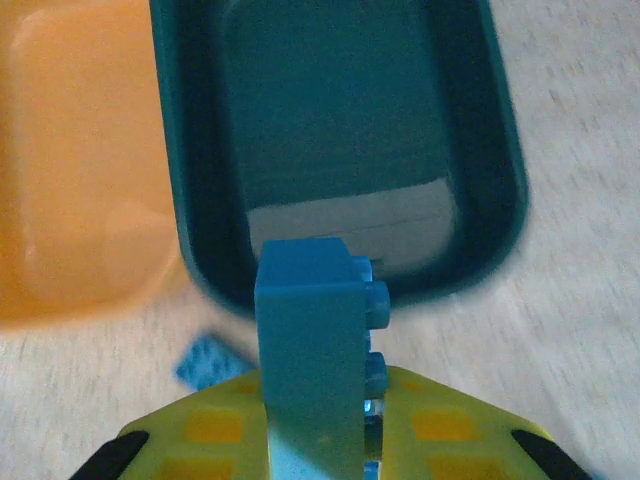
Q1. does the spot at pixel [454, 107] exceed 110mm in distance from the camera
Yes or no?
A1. yes

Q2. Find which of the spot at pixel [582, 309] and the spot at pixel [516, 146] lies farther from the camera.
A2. spot at pixel [582, 309]

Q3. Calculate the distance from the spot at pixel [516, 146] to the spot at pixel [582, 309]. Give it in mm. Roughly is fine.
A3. 115

